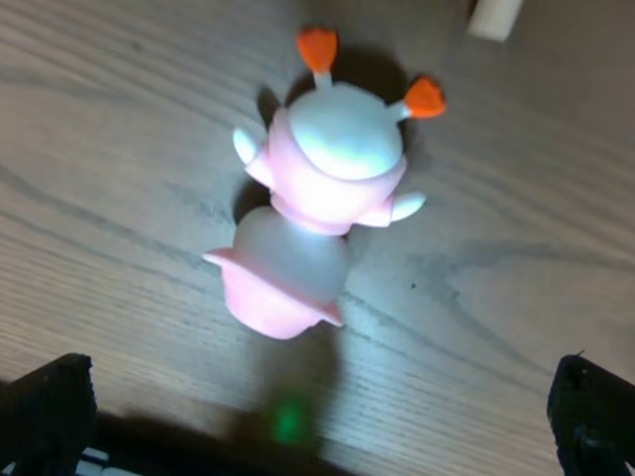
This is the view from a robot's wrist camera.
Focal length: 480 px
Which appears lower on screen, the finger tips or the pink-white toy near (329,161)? the finger tips
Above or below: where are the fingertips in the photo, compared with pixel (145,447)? above
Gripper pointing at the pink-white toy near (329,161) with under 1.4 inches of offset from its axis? yes
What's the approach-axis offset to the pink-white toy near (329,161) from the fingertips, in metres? 0.089 metres
